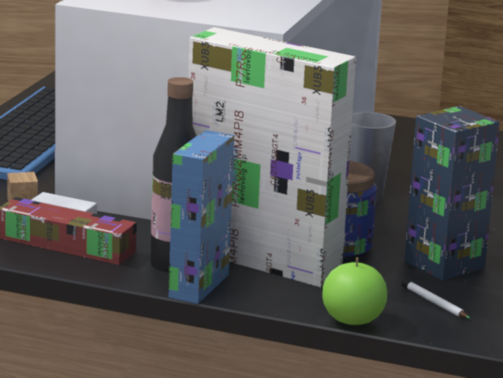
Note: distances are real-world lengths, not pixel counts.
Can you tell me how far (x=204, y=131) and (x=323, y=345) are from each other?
28.3 cm

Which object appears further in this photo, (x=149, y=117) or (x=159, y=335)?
(x=159, y=335)

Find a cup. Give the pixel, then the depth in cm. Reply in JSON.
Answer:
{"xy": [372, 144], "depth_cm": 228.5}

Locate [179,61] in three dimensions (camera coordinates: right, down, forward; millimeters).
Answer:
(-89, -158, 2152)

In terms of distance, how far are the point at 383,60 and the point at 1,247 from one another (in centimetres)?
296.8

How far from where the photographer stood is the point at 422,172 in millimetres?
2088

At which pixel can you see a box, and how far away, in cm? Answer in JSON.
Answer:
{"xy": [279, 146], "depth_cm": 203.5}

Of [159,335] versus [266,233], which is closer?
[266,233]

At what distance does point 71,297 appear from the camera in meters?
2.06

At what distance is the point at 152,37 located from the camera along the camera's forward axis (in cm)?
215.3

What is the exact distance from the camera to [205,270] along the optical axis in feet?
6.59

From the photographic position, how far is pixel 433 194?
2080 millimetres

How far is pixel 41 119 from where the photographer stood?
2.54 meters

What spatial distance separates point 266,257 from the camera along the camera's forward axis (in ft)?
6.86

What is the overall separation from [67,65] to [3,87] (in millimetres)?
2858

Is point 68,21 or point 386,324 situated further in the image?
point 68,21

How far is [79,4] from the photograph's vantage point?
2184 mm

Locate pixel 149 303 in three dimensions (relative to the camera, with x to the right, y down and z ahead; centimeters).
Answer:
(-11.8, 13.3, 202.7)

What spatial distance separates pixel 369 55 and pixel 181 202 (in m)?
0.72
